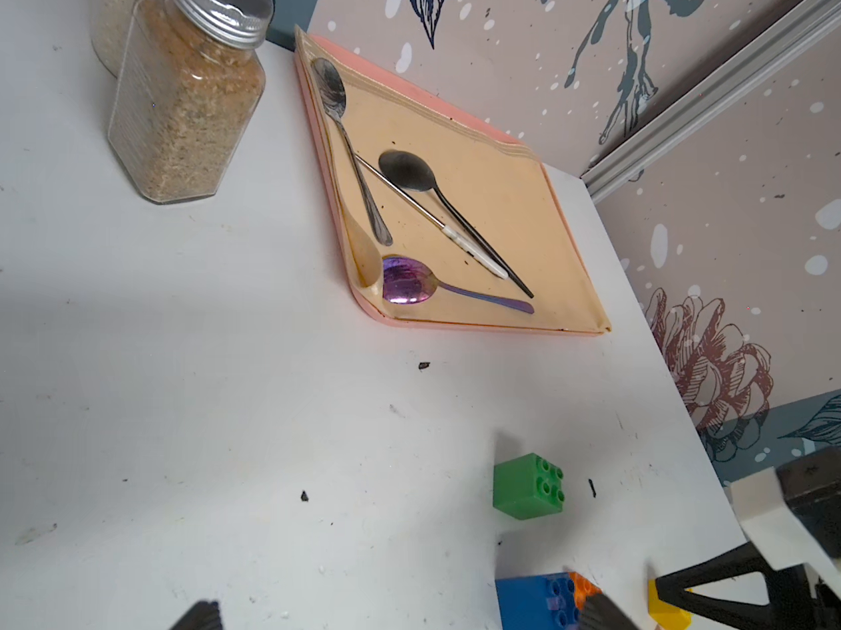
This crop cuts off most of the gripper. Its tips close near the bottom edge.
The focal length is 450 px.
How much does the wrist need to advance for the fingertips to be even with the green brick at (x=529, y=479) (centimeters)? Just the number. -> 18.8
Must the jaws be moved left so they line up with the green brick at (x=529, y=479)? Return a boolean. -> False
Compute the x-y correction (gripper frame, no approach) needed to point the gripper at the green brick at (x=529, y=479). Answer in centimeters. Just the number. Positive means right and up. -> 9.5, -12.7
